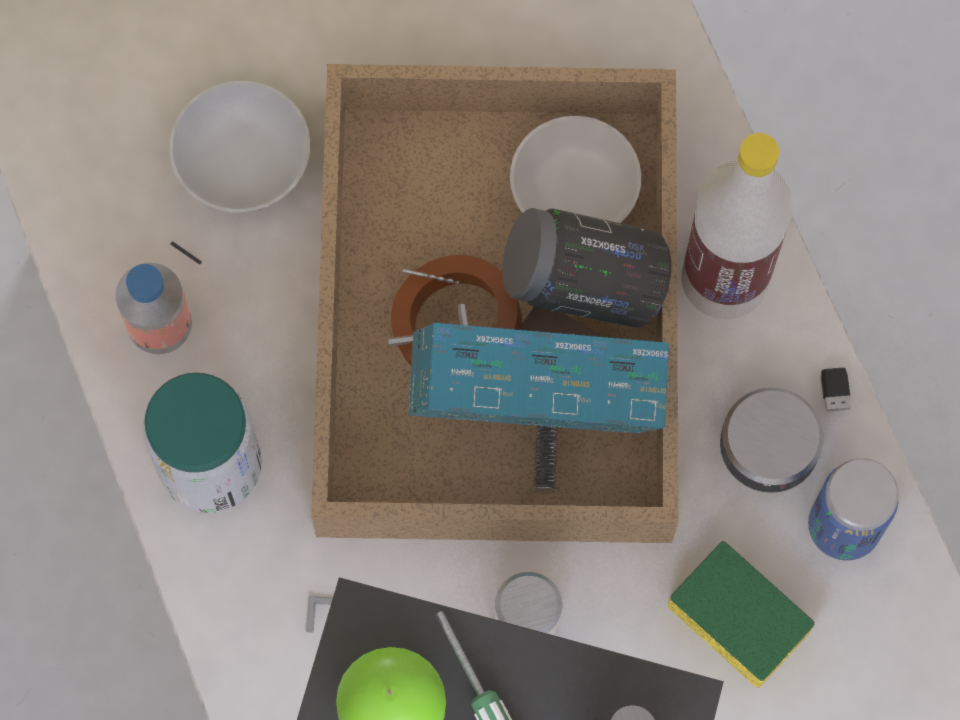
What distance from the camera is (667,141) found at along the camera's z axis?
2.32 m

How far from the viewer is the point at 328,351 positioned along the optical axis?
226.5 centimetres

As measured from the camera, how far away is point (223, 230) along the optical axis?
7.794ft

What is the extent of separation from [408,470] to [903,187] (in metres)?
0.98

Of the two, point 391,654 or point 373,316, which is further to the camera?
point 373,316

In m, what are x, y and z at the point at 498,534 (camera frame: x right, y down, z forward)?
(0.015, 0.146, 2.274)

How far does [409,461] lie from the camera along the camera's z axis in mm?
2312

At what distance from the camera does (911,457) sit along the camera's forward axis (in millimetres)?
2982

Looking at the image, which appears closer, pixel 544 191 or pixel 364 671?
pixel 364 671

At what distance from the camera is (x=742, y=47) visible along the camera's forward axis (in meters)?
3.12

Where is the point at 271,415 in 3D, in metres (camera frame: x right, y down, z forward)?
(-0.178, 0.047, 2.327)

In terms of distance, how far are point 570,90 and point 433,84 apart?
11.9 centimetres

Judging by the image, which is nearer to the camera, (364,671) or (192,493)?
(364,671)

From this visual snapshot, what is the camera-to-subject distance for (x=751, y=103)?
310.4 cm

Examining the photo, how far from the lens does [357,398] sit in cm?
232.8

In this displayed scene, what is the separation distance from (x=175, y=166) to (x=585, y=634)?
0.54 metres

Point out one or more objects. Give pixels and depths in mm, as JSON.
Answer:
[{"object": "jar", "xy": [202, 442], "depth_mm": 2174}, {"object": "box", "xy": [538, 378], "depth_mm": 2189}]

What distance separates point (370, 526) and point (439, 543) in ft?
0.23
